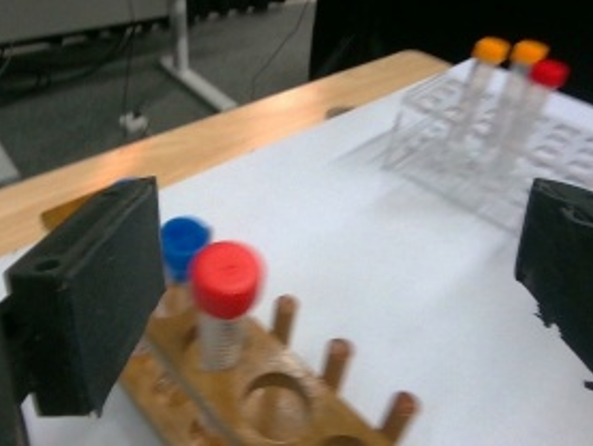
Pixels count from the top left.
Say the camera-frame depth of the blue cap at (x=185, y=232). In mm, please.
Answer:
I'd estimate 158 mm.
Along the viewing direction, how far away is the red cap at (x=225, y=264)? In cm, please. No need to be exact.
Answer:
Somewhere near 13 cm.
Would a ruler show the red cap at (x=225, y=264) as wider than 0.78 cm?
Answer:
yep
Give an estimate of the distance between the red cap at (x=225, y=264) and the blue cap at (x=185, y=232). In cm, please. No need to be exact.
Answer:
It comes to 3 cm.
